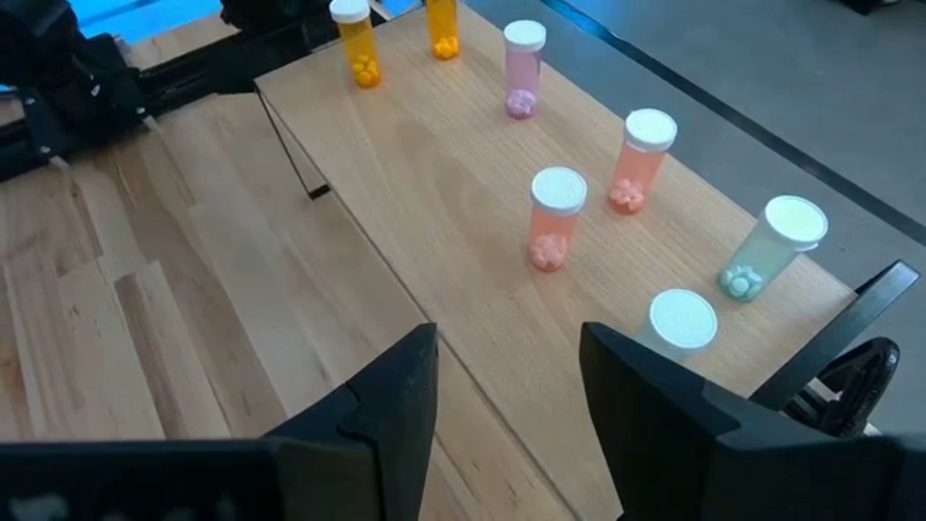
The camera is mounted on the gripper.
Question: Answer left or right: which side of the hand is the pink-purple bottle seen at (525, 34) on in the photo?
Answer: Right.

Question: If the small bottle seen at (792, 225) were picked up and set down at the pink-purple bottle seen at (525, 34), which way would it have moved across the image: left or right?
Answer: Left.

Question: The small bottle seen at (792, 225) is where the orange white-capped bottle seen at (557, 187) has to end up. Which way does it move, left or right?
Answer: Right.

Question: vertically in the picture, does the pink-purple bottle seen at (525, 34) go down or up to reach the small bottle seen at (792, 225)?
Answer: Down.

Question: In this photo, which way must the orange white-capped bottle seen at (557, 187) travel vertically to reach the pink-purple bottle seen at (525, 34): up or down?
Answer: Up.

